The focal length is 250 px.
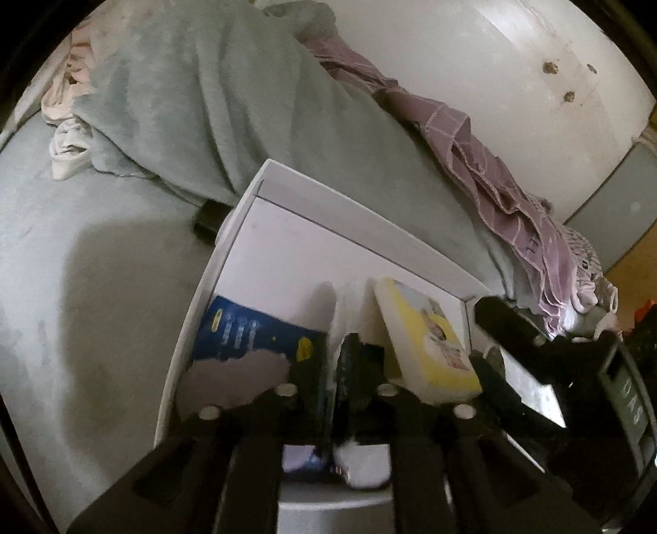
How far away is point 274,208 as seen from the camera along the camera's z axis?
18.8 centimetres

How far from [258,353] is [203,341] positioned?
3.3 centimetres

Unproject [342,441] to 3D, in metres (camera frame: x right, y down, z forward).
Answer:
(0.005, 0.083, 0.107)

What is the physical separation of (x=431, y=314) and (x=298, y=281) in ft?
0.34

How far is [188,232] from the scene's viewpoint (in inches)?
6.57

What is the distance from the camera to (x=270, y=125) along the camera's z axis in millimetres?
152

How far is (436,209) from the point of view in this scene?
203 millimetres

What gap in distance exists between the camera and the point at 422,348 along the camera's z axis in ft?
0.47

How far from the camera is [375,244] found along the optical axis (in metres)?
0.21

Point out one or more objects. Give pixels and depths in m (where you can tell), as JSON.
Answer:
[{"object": "white box", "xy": [251, 206]}, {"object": "pale green blanket", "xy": [230, 103], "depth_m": 0.136}, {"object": "purple checked cloth", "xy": [472, 164], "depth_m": 0.227}, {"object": "yellow tissue pack", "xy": [427, 333], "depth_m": 0.159}, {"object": "white wall", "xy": [493, 62]}, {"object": "blue pack", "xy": [251, 333], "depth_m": 0.137}]

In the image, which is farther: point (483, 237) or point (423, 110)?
point (483, 237)

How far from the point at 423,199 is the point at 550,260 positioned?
26.5 centimetres

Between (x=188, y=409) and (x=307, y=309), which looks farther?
(x=307, y=309)

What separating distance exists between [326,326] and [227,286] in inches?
2.77

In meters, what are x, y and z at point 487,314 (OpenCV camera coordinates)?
(0.077, 0.019, 0.108)

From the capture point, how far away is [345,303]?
0.18 m

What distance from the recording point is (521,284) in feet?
0.97

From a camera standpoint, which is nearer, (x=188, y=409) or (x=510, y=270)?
(x=188, y=409)
